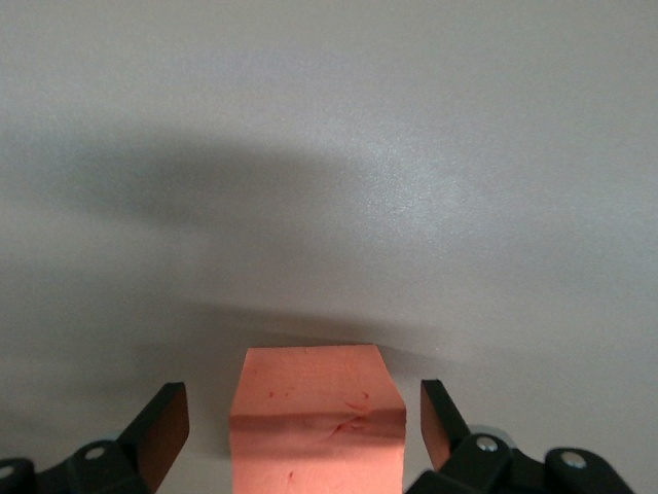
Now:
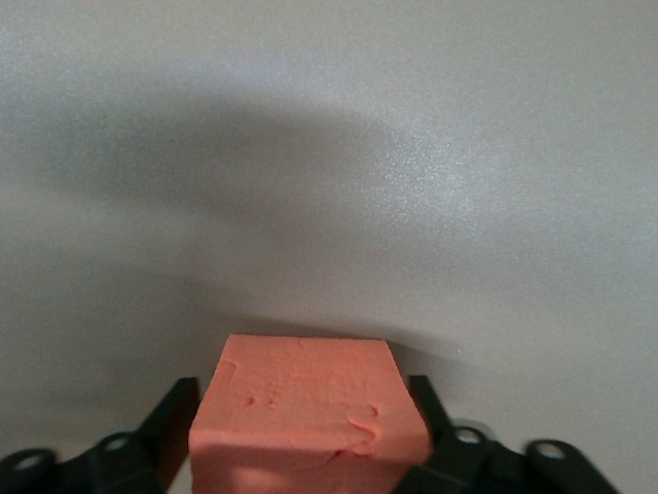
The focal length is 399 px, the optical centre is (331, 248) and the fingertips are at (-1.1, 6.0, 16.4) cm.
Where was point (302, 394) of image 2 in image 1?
[309, 387]
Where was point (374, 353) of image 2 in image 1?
[366, 354]
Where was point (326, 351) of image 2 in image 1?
[327, 355]
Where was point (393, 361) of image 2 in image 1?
[381, 360]
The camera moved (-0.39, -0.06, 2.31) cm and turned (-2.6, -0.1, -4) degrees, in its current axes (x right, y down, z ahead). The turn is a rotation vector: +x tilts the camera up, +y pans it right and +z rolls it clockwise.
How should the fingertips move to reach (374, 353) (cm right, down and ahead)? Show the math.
In image 1: (366, 354)
Lens distortion: small
Corrected for the turn = (366, 354) rotated by (2.6, 0.1, 4) degrees = (360, 337)
Parallax in y = 337 - 353 = -16 px
Pixels from centre = 337 - 248 = 89 px
Depth = (focal length * move down - pixels from centre * move ahead) / parallax = (399 * (-0.06) - 89 * 2.31) / (-16) = (-23.94 - 205.59) / (-16) = -229.53 / (-16) = 14.3 cm
Right of the camera = (x - centre x) * depth / focal length = (374 - 331) * 14.3 / 399 = 1.5 cm
Down from the camera = (y - centre y) * depth / focal length = (353 - 248) * 14.3 / 399 = 3.8 cm
From the fingertips = (right, down, depth) - fingertips = (1.5, 3.8, 14.3) - (-1.1, 6.0, 16.4) = (2.6, -2.2, -2.1) cm
Between the fingers? no
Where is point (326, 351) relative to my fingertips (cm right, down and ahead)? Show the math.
In image 1: (327, 355)
Lens distortion: small
Corrected for the turn = (327, 355) rotated by (2.6, 0.1, 4) degrees = (321, 335)
Parallax in y = 335 - 351 = -16 px
Pixels from centre = 335 - 248 = 87 px
Depth = (focal length * move down - pixels from centre * move ahead) / parallax = (399 * (-0.06) - 87 * 2.31) / (-16) = (-23.94 - 200.97) / (-16) = -224.91 / (-16) = 14.1 cm
Right of the camera = (x - centre x) * depth / focal length = (326 - 331) * 14.1 / 399 = -0.2 cm
Down from the camera = (y - centre y) * depth / focal length = (351 - 248) * 14.1 / 399 = 3.6 cm
From the fingertips = (right, down, depth) - fingertips = (-0.2, 3.6, 14.1) - (-1.1, 6.0, 16.4) = (0.9, -2.4, -2.3) cm
Between the fingers? no
